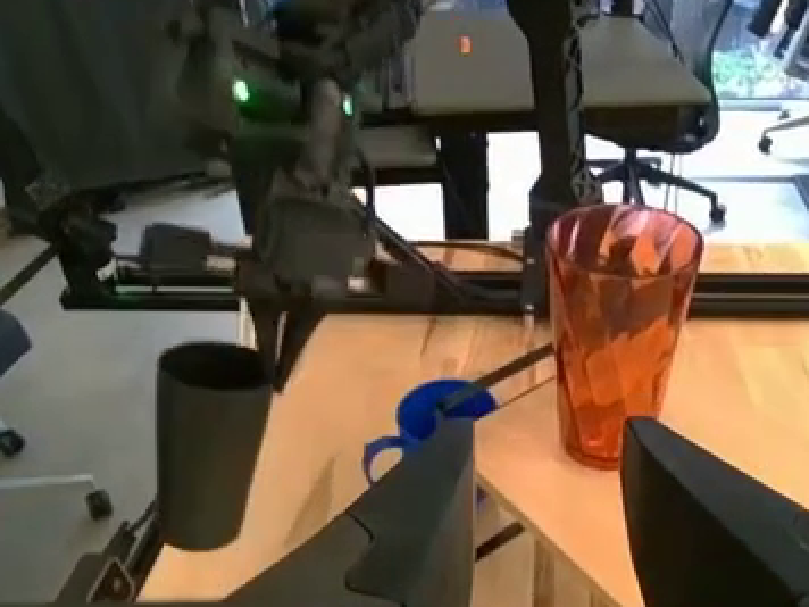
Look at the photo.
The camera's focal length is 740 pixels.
[request] quick one: does the smooth cup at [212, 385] move right or left to get to the orange tumbler?
[reply] right
[request] Which direction in the image, down or up, should the smooth cup be moved toward the orange tumbler?
[reply] up
